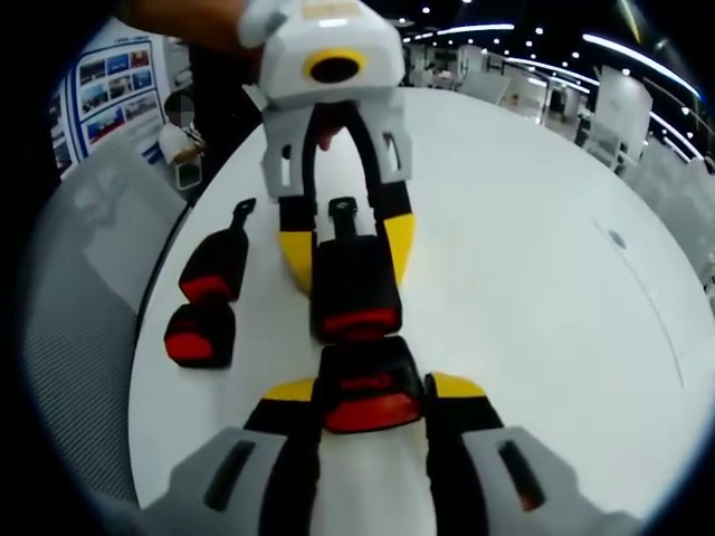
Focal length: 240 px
### Answer this for the image: the surface at (x=499, y=169) closer to the camera than the surface at (x=404, y=178)?
No

### Answer this for the image: the surface at (x=495, y=163) closer to the camera than the surface at (x=322, y=197)?
No

### Answer this for the image: the surface at (x=320, y=182) closer to the camera than the surface at (x=558, y=355)?
No

### Compute the depth of the surface at (x=240, y=352) in camera coordinates. Reply in plain English.
It's roughly 5.4 inches from the lens.

